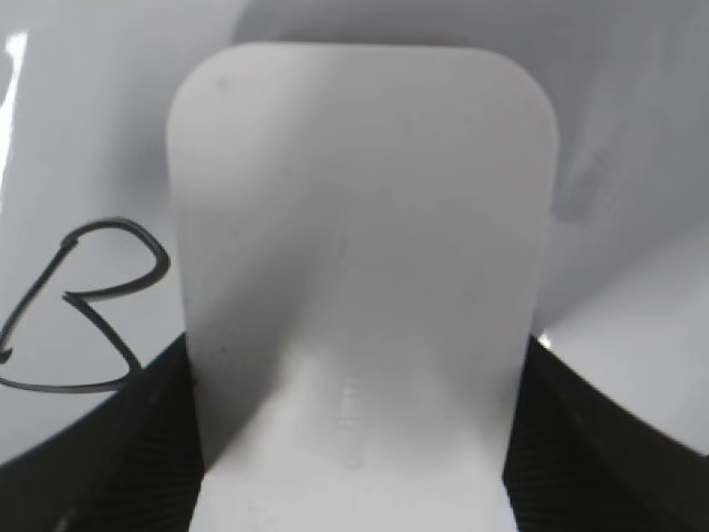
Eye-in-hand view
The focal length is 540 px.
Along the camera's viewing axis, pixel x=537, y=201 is 90 mm out.
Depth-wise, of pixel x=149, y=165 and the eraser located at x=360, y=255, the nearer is the eraser located at x=360, y=255.
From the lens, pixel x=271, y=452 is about 110 mm away.
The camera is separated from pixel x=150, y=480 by 79 mm.
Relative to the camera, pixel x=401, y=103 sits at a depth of 86 mm.
